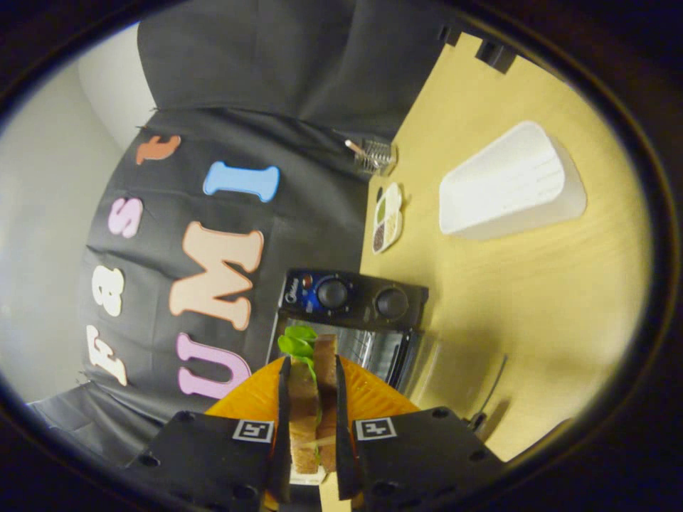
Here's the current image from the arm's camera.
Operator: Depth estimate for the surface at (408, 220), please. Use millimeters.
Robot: 503
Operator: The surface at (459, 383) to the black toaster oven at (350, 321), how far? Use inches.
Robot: 6.4
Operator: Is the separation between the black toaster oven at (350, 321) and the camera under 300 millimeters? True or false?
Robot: true
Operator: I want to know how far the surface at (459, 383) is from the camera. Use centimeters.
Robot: 20.4
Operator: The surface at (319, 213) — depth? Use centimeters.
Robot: 82.3
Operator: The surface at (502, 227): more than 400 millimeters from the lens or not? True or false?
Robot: false
